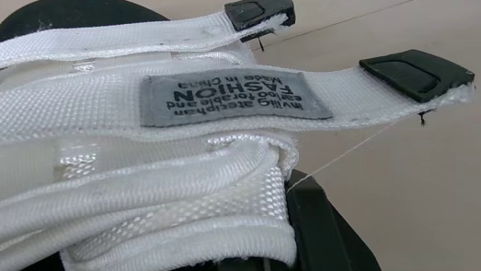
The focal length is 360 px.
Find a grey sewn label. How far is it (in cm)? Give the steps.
Location: (187, 98)
Edge pixels: (141, 101), (312, 92)
Span in the image = √((312 - 141)² + (101 - 92)²) = 171 px
Actual span ≈ 3.8 cm
Distance = focal length · actual span / span in the image = 360 · 3.8 / 171 = 8.0 cm
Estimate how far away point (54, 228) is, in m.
0.061
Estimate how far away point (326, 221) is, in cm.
6.3
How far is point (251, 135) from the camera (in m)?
0.071
